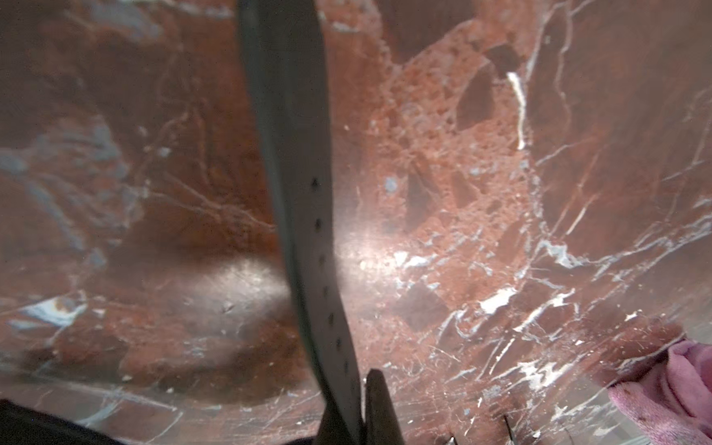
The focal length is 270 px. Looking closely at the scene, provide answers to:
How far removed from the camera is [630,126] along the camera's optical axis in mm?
112

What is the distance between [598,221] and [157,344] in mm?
200

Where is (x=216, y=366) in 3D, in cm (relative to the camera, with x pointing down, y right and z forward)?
(5.3, -5.4, 10.7)

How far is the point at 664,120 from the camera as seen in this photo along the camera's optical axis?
117mm

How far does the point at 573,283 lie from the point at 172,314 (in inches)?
7.87

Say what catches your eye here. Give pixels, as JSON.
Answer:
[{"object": "strap", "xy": [306, 223]}]

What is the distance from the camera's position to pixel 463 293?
13.1cm

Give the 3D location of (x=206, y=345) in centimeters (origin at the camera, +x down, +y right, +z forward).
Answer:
(4.2, -5.5, 10.1)

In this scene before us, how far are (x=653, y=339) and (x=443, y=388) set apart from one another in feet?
0.787

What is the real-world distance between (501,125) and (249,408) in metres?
0.151

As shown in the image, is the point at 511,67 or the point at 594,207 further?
the point at 594,207

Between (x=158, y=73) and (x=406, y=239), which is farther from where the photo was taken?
(x=406, y=239)

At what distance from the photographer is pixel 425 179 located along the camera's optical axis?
95 millimetres

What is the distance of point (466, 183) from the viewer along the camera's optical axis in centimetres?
10.1

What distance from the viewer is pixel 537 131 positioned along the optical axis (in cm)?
10.0

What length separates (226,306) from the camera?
9.5cm

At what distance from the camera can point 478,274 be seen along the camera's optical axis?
0.128 meters
